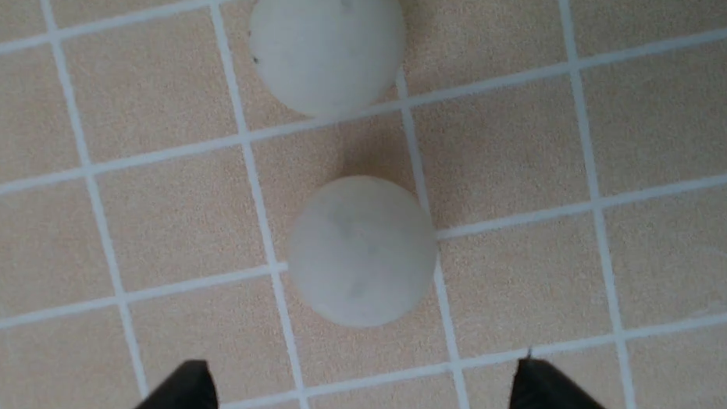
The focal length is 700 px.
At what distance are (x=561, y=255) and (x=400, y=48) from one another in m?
0.077

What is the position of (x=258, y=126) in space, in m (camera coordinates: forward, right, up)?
(0.205, -0.031, 0.023)

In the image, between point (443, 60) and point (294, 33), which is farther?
point (443, 60)

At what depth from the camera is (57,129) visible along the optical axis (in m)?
0.207

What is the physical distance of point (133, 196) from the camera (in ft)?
0.682

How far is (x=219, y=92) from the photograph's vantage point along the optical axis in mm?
205

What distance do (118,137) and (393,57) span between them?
0.286ft

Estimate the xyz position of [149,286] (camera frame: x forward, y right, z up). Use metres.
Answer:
(0.210, -0.064, -0.025)

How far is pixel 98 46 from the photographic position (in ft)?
0.672

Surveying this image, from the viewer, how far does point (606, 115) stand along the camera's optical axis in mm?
200

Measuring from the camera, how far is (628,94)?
0.200 m

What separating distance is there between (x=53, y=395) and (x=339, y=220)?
11.4cm

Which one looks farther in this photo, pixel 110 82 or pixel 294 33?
pixel 110 82

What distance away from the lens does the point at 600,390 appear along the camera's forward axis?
0.678 feet

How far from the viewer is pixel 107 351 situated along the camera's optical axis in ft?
0.696

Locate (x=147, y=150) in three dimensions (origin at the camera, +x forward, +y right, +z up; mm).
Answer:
(207, -63, 16)

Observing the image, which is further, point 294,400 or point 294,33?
point 294,400

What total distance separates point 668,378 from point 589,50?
0.097m

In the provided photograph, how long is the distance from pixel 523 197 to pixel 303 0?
3.30 inches

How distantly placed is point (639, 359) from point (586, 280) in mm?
28

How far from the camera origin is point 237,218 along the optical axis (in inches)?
8.15
